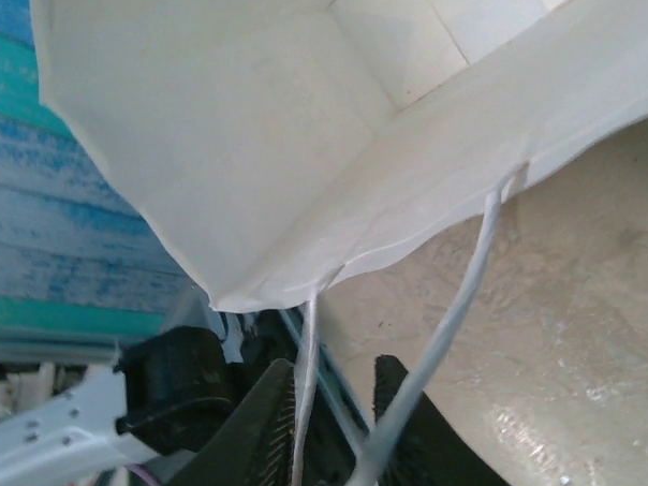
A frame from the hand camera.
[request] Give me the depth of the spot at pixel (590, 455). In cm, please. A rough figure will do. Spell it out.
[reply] twenty-one centimetres
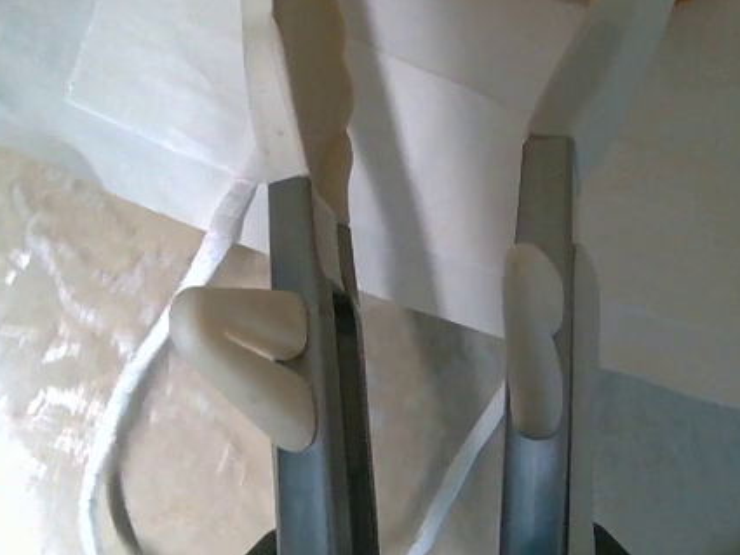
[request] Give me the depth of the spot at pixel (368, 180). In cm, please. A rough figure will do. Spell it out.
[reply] seventeen centimetres
